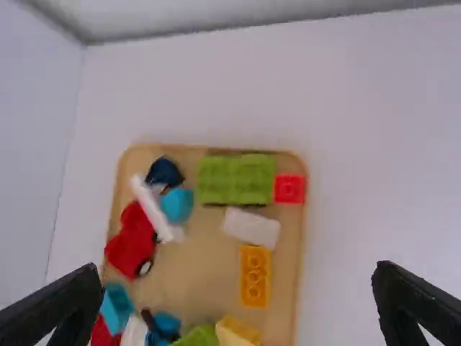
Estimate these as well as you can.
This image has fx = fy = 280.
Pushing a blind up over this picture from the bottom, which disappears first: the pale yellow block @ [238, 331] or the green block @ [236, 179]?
The pale yellow block
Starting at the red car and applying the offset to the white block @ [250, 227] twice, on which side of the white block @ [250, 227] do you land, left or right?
Right
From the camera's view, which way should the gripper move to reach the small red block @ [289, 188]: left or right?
Right
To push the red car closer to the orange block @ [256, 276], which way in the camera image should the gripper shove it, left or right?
Right
